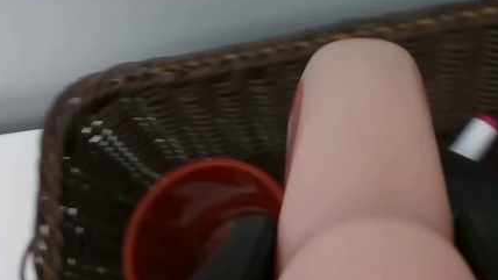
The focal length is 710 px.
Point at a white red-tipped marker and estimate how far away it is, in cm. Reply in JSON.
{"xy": [476, 136], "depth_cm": 44.5}
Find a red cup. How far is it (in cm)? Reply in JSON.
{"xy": [197, 228], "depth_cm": 40.7}
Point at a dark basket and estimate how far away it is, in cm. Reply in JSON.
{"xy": [76, 131], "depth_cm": 39.6}
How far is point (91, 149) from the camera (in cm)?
40.9
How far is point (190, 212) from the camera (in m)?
0.396
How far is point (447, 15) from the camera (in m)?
0.387
